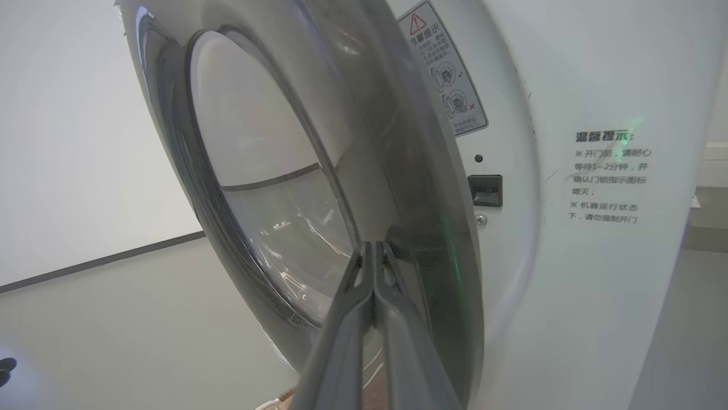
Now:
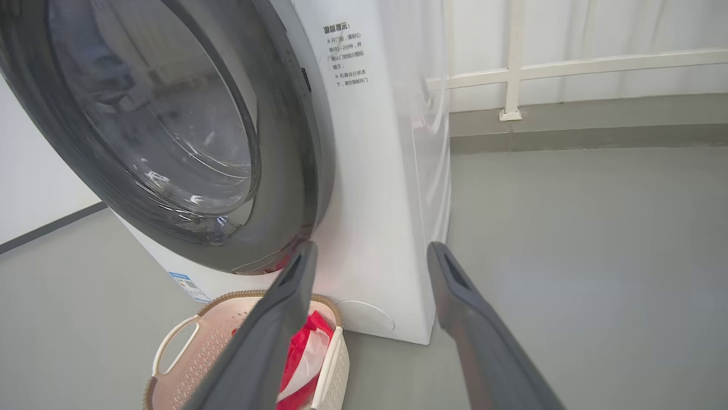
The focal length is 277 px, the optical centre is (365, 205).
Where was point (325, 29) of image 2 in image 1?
[579, 136]
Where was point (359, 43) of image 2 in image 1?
[643, 165]
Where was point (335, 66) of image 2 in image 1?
[578, 190]
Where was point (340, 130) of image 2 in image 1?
[551, 274]
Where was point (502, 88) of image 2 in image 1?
hidden
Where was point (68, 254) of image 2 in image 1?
[178, 274]
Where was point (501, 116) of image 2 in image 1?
hidden
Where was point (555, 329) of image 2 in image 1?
out of view
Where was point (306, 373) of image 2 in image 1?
out of view
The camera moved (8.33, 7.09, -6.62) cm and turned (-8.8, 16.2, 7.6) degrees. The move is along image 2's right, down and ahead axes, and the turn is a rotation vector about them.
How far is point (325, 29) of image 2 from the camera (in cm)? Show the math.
Same point in image 1: (579, 136)
Lens distortion: small
With the camera's turn undone = (579, 136) rotated by (8.8, -16.2, -7.6) degrees = (470, 82)
Disparity in x = 470 - 325 = 145 px
Pixels from centre = 470 - 365 = 105 px
Depth = (focal length * move right - pixels from centre * move ahead) / disparity = (277 * 8.33 - 105 * (-6.62)) / 145 = (2307.41 - (-695.1)) / 145 = 3002.51 / 145 = 20.7 cm
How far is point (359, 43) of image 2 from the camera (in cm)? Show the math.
Same point in image 1: (643, 165)
Lens distortion: too large to triangulate
Depth by eye ~ 20.4 cm
